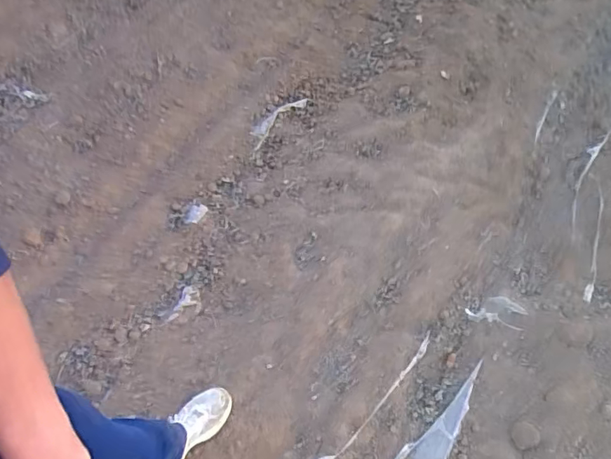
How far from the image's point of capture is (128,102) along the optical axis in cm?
162.4

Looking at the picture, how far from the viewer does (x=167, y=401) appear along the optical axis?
1.292 metres

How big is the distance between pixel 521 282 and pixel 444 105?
66.7 cm

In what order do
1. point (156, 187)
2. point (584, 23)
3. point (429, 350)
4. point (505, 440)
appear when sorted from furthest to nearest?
point (584, 23) → point (156, 187) → point (429, 350) → point (505, 440)

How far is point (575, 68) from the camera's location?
1.859m

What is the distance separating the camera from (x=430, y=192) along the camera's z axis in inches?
62.83

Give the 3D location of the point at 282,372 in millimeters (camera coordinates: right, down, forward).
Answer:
(-59, 377, 1329)

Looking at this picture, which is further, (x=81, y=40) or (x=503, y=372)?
(x=81, y=40)

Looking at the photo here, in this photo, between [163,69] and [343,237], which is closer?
[343,237]

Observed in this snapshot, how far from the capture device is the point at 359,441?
1.273 metres

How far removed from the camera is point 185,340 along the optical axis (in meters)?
1.368

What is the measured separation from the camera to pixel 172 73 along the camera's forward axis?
5.546ft

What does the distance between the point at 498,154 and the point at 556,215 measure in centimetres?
27.8

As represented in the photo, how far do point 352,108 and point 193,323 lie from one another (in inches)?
35.74

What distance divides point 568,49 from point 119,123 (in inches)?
65.91

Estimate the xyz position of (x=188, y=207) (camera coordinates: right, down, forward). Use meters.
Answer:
(-0.353, -0.066, 1.523)

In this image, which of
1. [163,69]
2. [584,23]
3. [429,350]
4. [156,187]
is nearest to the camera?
[429,350]

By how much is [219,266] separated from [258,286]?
0.433 feet

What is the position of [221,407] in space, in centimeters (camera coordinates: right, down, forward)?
(-20.2, 43.2, 122.3)

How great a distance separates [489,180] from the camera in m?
1.658

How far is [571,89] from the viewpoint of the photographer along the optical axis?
71.84 inches

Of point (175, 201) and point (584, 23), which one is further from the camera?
point (584, 23)

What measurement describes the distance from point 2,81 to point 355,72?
1.169 m
